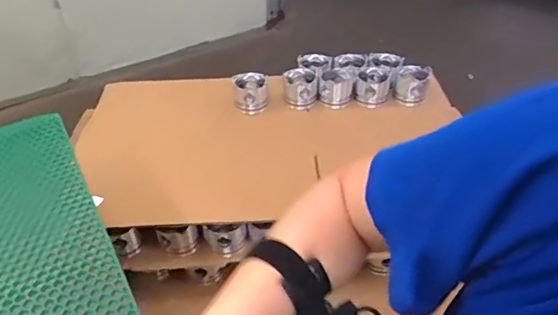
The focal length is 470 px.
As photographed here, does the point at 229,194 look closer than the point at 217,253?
No

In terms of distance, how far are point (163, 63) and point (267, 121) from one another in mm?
1120

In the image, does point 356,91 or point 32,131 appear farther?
point 356,91

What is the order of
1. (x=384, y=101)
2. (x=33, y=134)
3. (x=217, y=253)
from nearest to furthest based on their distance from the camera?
(x=33, y=134) < (x=217, y=253) < (x=384, y=101)

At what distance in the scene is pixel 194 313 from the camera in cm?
91.1

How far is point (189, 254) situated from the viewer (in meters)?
1.011

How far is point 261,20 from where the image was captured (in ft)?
8.471

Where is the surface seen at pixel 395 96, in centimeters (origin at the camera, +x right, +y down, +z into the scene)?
(31.0, -16.4, 126.9)

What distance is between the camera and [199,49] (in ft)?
7.653

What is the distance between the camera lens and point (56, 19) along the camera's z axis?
199.1cm

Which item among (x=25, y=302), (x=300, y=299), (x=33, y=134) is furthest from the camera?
(x=33, y=134)

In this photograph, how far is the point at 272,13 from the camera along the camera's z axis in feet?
8.401

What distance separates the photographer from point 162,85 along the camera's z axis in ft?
4.401

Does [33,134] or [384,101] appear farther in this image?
[384,101]

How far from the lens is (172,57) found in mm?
2286

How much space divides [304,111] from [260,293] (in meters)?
0.987

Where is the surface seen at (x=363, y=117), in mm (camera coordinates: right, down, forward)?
(232, -110, 1306)

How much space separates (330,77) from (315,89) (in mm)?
68

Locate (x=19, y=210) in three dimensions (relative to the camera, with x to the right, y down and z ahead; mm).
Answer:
(-311, 63, 569)

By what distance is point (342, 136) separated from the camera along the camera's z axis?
4.409 ft

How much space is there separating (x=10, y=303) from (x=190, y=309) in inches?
19.56

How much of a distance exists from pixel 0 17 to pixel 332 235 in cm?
205.8

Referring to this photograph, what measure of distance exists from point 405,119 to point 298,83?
1.020ft
